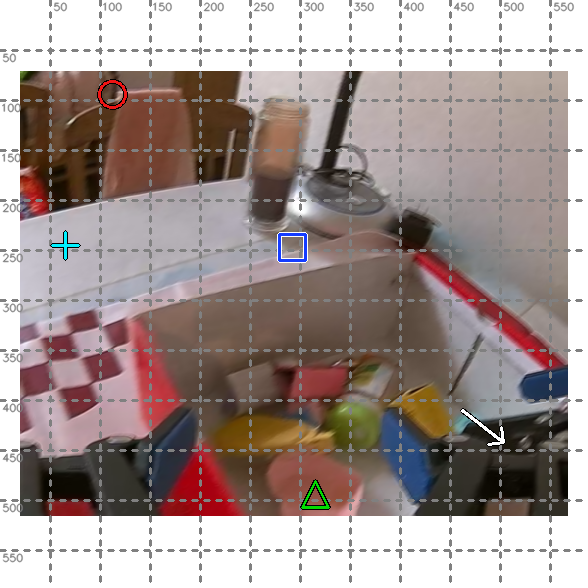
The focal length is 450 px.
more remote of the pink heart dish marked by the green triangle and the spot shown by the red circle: the spot shown by the red circle
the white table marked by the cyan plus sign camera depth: 0.51 m
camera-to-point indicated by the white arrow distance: 0.17 m
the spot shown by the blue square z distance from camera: 0.59 m
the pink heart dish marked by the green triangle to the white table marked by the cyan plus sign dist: 0.42 m
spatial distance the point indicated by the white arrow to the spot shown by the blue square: 0.45 m
